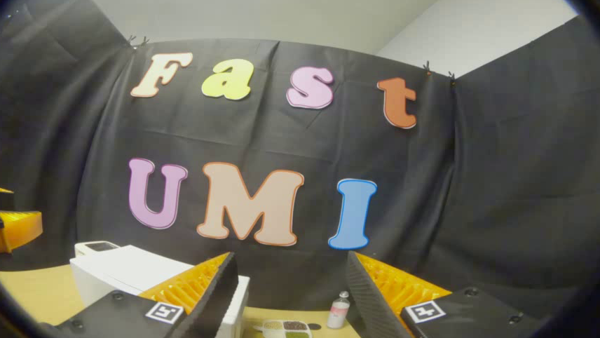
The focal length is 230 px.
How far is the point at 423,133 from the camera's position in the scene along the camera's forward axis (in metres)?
0.923

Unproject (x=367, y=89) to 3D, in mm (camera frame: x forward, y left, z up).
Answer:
(952, -320, 419)

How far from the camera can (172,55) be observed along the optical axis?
0.892 meters

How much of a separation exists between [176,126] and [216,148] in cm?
22.0

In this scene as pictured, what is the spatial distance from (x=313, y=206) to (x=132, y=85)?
111.8 centimetres

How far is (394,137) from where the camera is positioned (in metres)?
0.912

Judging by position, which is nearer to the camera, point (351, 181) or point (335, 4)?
point (351, 181)

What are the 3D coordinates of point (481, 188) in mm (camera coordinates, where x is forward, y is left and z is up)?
(676, -733, -100)

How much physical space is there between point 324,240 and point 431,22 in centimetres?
224.5

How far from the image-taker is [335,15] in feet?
6.054

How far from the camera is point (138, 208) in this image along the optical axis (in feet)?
2.363

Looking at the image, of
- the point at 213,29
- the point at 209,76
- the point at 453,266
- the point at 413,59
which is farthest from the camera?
the point at 213,29

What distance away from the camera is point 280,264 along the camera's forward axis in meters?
0.771

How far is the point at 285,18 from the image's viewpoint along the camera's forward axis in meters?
1.929

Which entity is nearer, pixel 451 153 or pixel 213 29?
pixel 451 153

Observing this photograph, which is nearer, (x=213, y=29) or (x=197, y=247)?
(x=197, y=247)

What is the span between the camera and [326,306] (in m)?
0.763

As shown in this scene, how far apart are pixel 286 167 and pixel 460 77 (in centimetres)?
109.0

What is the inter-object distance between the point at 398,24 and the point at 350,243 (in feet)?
8.322

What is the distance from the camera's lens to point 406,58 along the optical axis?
1.731 meters

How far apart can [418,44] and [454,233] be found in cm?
187.9

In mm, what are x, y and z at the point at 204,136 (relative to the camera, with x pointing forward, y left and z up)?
(821, 379, 144)

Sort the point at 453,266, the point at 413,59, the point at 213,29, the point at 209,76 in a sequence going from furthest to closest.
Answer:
the point at 213,29
the point at 413,59
the point at 209,76
the point at 453,266
